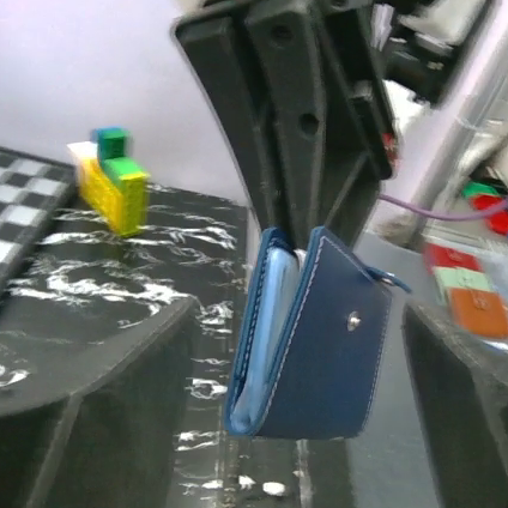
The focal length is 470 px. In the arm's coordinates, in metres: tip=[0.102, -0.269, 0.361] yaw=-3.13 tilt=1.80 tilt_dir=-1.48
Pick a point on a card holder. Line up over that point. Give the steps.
Card holder: pixel (303, 380)
Spot straight below the gripper: (286, 342)
Error right in the image ≈ 0.011 m
Error up in the image ≈ -0.001 m
Image right, in the arm's axes = (cos(yaw), sin(yaw)) = (cos(-3.13), sin(-3.13)) = (-1.000, -0.012)
Image up, in the arm's axes = (-sin(yaw), cos(yaw)) = (0.012, -1.000)
Move = error right × image right + error up × image up = 0.011 × (-1.000, -0.012) + (-0.001) × (0.012, -1.000) = (-0.011, 0.001) m
New position = tip + move = (0.102, -0.269) + (-0.011, 0.001) = (0.091, -0.268) m
Length of the move = √((-0.011)² + 0.001²) = 0.011 m
Lined up before moving (within 0.02 m)? 0.011 < 0.02, so yes
